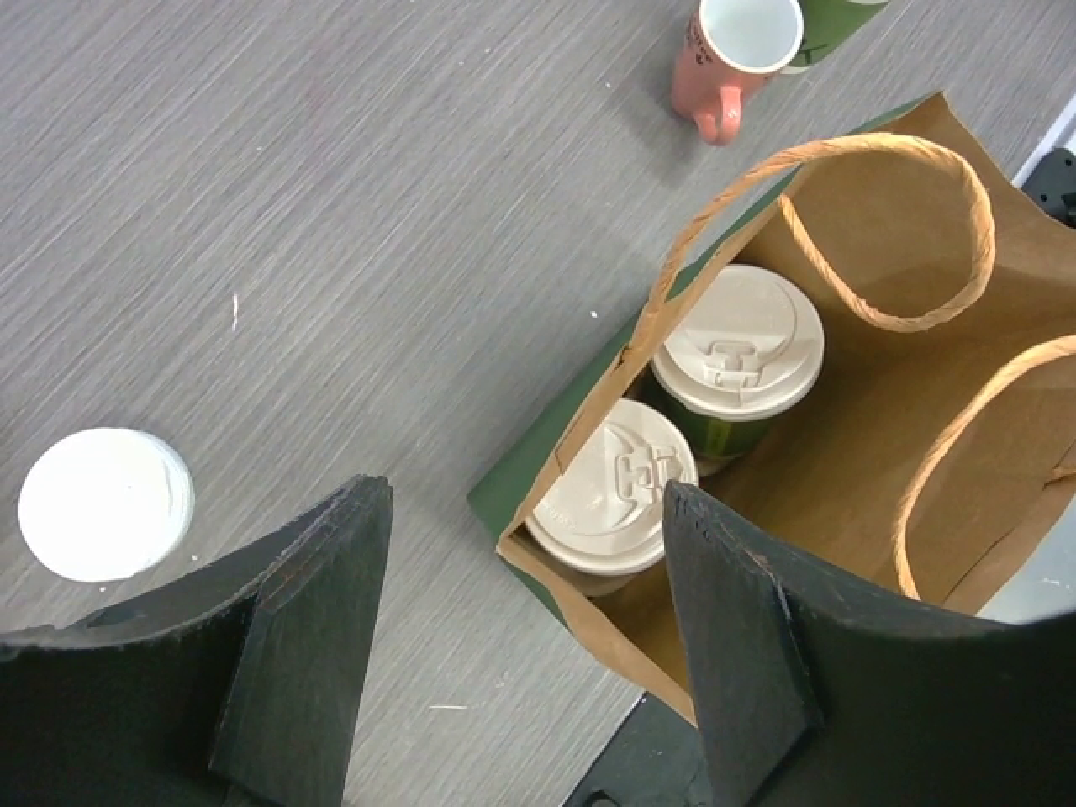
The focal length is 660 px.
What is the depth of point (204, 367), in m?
0.424
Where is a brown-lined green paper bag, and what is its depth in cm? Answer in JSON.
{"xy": [895, 209], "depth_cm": 25.5}
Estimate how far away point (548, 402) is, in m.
0.455
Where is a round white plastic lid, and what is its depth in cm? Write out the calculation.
Location: (106, 500)
Edge pixels: (106, 429), (106, 580)
Size in the image = 580 - 429 = 151 px
True size ≈ 8.8 cm
Depth = focal length · true size / size in the image = 660 · 8.8 / 151 = 38.5 cm
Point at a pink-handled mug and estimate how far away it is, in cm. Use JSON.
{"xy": [742, 41], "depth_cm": 42.2}
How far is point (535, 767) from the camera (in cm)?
43.0
